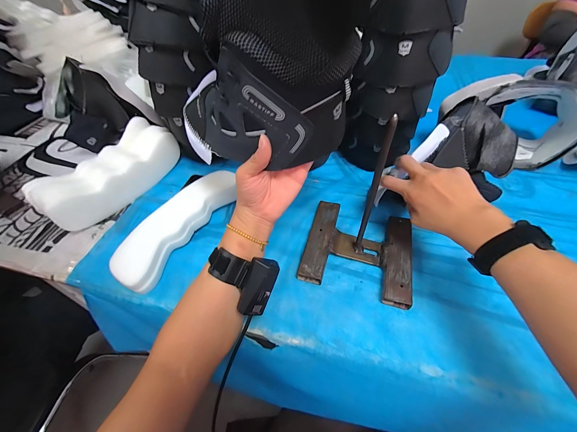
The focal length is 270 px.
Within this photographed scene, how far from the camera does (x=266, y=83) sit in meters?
0.248

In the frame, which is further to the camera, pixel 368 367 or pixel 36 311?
pixel 36 311

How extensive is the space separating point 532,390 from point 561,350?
146mm

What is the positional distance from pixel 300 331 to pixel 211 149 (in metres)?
0.283

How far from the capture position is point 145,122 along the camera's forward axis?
59.6 cm

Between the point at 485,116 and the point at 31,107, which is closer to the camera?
the point at 485,116

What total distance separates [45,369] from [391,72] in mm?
940

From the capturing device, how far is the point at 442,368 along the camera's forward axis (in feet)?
1.096

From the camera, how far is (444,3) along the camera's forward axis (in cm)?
35.7

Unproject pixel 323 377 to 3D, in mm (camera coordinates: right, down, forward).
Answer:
(51, 239, 394)

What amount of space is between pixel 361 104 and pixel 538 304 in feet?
1.283

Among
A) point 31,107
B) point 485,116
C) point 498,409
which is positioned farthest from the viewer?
point 31,107

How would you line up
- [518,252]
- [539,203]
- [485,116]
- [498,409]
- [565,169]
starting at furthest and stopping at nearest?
[565,169] → [539,203] → [485,116] → [498,409] → [518,252]

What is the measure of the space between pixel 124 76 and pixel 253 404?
1.222 m

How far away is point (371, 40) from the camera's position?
16.11 inches

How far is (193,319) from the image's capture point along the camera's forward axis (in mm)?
331

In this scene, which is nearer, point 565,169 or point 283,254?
point 283,254

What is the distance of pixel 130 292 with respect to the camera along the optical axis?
0.418 metres

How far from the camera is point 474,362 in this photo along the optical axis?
338 millimetres

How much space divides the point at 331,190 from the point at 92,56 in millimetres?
856

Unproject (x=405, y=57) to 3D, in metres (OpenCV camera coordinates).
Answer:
(0.174, -0.236, 0.397)

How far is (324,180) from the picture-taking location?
0.577m

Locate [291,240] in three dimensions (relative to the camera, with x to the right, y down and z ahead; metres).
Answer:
(0.005, 0.043, 0.470)
